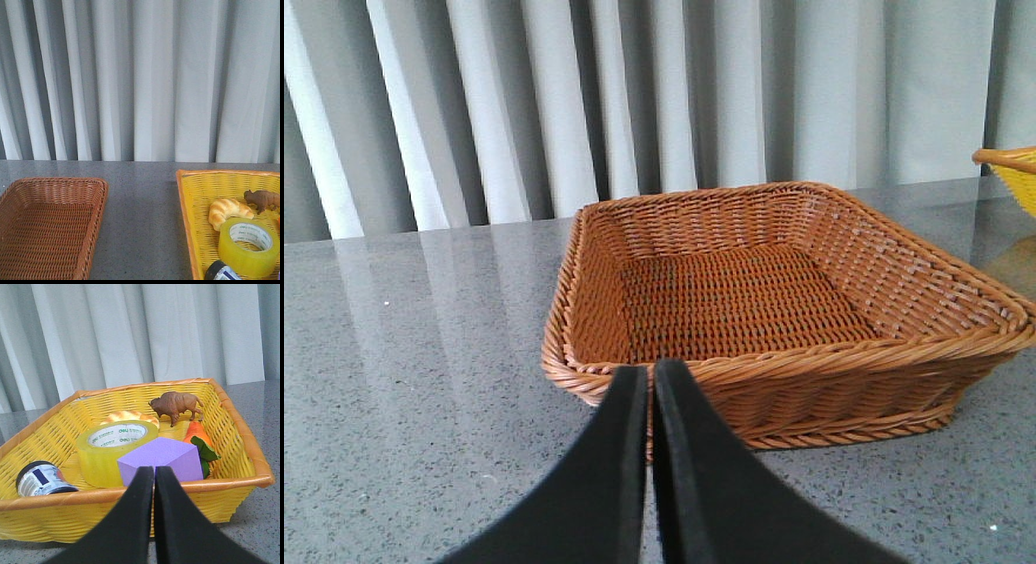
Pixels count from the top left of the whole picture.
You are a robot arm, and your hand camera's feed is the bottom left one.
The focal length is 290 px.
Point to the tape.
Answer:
(115, 452)

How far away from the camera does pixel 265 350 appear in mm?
706

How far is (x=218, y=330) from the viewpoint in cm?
69.7

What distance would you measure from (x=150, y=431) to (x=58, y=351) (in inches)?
18.17

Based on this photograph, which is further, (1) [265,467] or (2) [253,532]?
(2) [253,532]

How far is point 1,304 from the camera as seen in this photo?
0.707 meters

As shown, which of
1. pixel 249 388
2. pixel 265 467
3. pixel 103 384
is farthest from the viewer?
pixel 103 384

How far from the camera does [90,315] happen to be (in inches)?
27.80

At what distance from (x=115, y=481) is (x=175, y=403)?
20.8 centimetres

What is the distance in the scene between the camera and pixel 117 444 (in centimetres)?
42.4

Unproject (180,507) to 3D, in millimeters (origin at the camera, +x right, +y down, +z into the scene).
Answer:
(12, 24, 82)

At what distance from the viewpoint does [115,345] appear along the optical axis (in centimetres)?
71.5

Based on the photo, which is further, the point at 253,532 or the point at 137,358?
the point at 137,358

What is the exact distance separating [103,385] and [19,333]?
0.244 meters

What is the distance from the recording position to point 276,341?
68.1cm

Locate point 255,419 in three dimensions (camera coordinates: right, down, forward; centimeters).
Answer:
(20.3, -0.9, 49.6)

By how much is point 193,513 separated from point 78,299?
712mm

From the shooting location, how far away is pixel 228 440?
0.328 meters
